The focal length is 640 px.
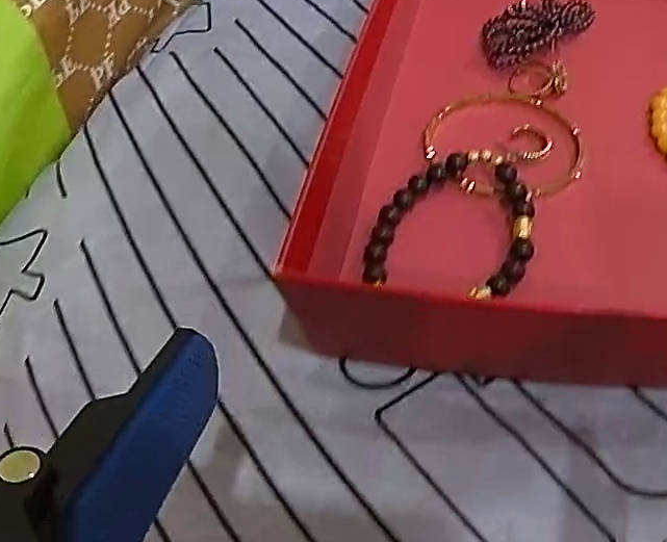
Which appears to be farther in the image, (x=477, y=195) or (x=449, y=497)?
(x=477, y=195)

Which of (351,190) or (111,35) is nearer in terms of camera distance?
(351,190)

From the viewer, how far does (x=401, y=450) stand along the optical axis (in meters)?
0.180

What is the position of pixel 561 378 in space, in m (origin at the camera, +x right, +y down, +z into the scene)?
(0.065, 0.033, 0.178)

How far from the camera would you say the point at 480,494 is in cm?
16.9

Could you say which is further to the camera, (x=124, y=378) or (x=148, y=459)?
(x=124, y=378)

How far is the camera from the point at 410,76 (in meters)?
0.261

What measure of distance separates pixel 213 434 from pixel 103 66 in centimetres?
18.9

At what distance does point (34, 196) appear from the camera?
25.5cm

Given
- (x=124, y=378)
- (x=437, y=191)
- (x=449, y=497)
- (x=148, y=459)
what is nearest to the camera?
(x=148, y=459)

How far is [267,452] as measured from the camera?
18.6 cm

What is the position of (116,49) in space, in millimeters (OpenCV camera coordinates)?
(-111, -103, 291)

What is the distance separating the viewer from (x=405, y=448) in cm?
17.9

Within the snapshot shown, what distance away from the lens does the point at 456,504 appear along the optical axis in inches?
6.66

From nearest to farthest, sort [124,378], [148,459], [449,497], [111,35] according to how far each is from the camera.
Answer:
[148,459] → [449,497] → [124,378] → [111,35]

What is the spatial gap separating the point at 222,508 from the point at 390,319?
0.077 m

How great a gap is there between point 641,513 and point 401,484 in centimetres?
6.8

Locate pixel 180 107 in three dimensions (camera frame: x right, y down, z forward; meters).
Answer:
(-0.069, -0.069, 0.271)

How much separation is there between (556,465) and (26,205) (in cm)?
22.6

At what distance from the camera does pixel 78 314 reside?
220 mm

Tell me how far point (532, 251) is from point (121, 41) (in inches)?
8.69

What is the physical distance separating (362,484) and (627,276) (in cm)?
10.8

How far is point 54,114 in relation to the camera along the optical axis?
10.53 inches
